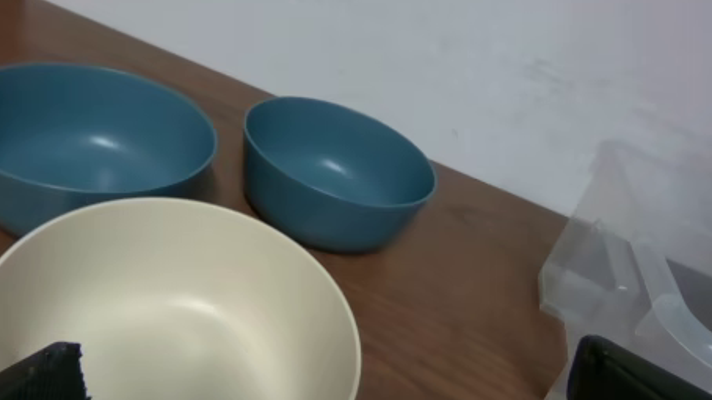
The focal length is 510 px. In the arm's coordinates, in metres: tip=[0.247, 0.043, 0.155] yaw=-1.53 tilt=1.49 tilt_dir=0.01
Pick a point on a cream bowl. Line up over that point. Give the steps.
Cream bowl: at (199, 308)
Spot straight below the gripper: below the picture
Gap right in the picture: about -0.018 m
Gap up in the picture: about 0.160 m
Picture right, in the arm's axes = (cos(yaw), sin(yaw)) = (cos(-1.53), sin(-1.53)) = (0.041, -0.999)
Picture up, in the arm's axes = (-sin(yaw), cos(yaw)) = (0.999, 0.041)
Move = gap right * picture right + gap up * picture up = -0.018 * (0.041, -0.999) + 0.160 * (0.999, 0.041) = (0.159, 0.025) m
Goal = tip + move = (0.247, 0.043) + (0.159, 0.025) = (0.406, 0.068) m
Length of the move = sqrt(0.159^2 + 0.025^2) = 0.161 m
Lined up before moving (within 0.02 m)? 0.161 >= 0.02, so no
